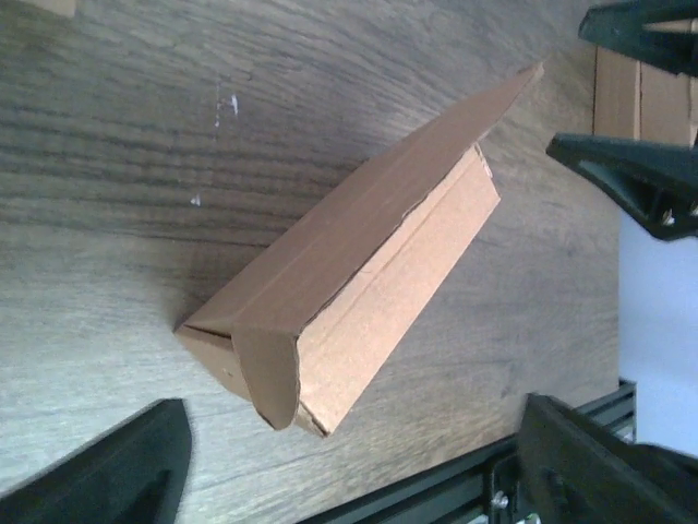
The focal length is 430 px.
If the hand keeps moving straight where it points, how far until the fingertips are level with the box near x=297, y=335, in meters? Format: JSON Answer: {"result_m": 0.023}
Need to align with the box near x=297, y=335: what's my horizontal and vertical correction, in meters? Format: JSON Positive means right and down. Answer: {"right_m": -0.016, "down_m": -0.007}
